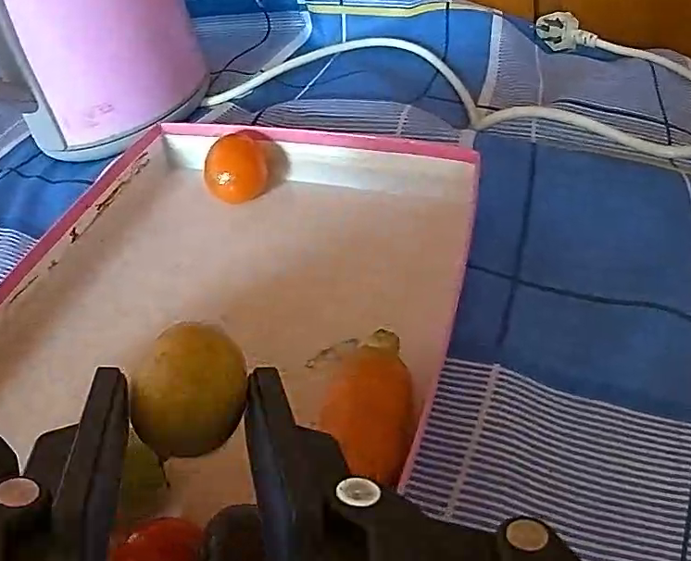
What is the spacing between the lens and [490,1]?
425mm

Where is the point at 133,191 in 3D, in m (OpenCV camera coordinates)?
(-0.118, -0.050, 0.301)

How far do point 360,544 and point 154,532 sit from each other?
0.328 ft

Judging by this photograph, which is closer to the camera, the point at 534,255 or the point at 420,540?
the point at 420,540

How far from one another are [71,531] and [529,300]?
215mm

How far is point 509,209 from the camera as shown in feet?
0.917

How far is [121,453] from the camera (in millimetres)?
96

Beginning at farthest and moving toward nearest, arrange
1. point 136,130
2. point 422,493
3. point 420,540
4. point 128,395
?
1. point 136,130
2. point 422,493
3. point 128,395
4. point 420,540

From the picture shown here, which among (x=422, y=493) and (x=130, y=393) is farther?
(x=422, y=493)

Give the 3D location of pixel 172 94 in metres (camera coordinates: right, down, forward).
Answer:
(-0.112, -0.125, 0.354)

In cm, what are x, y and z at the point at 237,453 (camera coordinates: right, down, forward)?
(-3.6, 6.3, 19.7)

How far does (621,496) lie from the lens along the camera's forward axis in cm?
18.0

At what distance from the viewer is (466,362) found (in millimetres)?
225

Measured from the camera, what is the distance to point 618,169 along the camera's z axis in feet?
0.943

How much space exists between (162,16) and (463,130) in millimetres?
205

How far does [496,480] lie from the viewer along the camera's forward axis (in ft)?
0.620

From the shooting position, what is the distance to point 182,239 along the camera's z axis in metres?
0.283

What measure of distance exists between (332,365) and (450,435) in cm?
5.5

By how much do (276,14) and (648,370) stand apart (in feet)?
1.332

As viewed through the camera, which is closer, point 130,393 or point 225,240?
point 130,393

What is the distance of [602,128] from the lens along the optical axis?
0.285 m

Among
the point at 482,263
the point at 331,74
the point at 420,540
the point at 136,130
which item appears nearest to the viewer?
the point at 420,540

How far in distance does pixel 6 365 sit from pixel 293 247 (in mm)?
146
